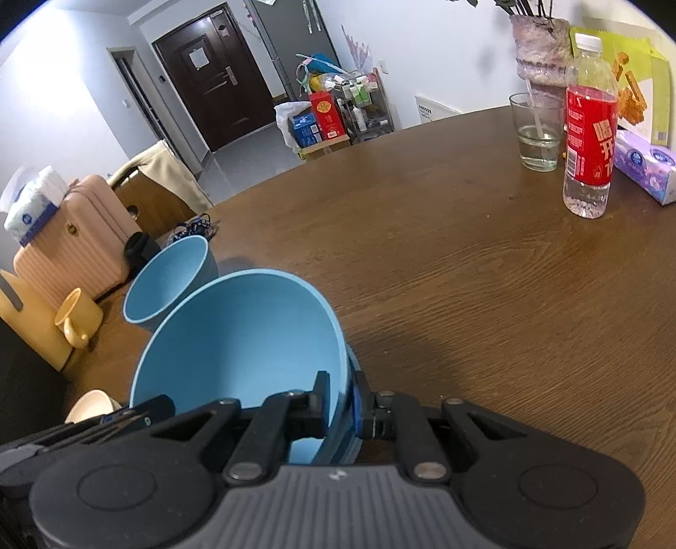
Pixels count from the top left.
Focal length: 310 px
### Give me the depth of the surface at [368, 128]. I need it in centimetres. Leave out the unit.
188.3

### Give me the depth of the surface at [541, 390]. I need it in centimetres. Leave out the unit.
20.6

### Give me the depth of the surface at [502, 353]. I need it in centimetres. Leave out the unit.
23.8

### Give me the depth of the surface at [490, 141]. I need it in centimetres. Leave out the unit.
46.4

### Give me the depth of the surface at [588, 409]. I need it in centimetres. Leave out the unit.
17.9

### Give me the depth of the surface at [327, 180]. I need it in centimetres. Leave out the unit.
53.0

